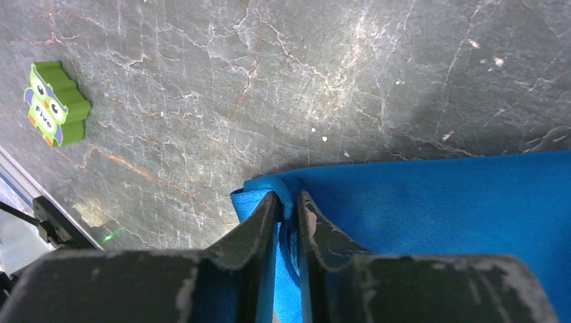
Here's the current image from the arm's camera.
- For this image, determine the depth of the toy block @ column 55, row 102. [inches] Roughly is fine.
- 9 in
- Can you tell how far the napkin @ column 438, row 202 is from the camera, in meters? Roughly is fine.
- 0.12 m
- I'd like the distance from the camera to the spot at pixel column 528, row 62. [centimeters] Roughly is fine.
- 10 cm
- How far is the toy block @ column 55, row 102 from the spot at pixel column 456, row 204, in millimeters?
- 290 mm
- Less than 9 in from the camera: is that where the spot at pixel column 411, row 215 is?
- Yes
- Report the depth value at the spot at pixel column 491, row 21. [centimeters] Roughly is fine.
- 10 cm
